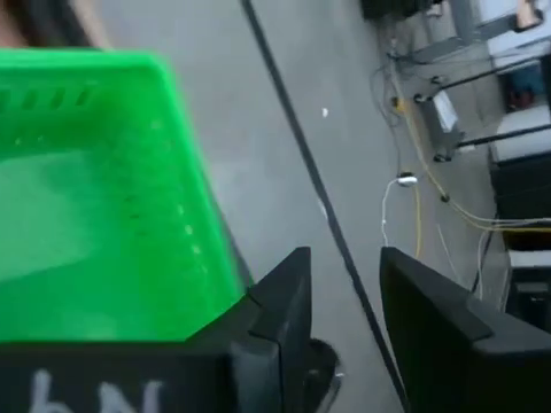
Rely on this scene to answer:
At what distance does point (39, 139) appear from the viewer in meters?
0.155

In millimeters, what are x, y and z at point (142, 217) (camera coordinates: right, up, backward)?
(-61, -5, -176)

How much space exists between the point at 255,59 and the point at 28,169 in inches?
32.46

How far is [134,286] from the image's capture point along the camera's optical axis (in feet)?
0.581

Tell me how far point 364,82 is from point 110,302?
1.220 m

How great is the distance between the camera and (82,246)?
0.163m

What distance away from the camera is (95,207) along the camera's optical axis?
168 mm

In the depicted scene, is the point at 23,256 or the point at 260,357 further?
the point at 23,256

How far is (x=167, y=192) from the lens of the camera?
16.6 centimetres

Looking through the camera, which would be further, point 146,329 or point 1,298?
point 146,329

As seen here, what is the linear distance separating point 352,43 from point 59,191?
1.226 meters

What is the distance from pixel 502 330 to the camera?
0.192 ft

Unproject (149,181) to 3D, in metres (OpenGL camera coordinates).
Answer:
(-0.055, 0.011, -0.169)

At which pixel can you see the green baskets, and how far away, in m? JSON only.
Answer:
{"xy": [64, 185], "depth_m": 0.160}

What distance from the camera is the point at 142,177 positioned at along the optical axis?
0.557 ft

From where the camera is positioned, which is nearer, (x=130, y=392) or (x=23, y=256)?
(x=130, y=392)

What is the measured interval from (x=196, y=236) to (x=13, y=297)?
0.229 feet

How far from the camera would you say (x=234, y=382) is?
0.037 metres
